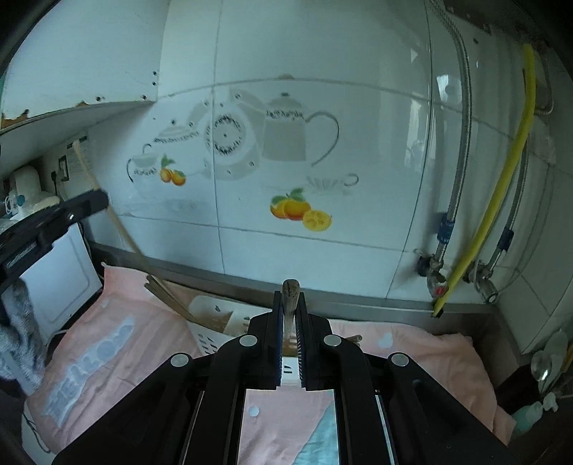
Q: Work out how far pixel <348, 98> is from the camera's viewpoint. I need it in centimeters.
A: 24.7cm
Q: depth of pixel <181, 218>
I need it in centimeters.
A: 40.2cm
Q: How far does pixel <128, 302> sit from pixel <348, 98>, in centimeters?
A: 67.4cm
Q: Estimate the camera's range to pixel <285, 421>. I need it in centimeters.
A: 28.0cm
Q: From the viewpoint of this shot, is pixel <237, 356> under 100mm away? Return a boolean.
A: true
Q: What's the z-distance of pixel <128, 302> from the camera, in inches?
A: 18.8in
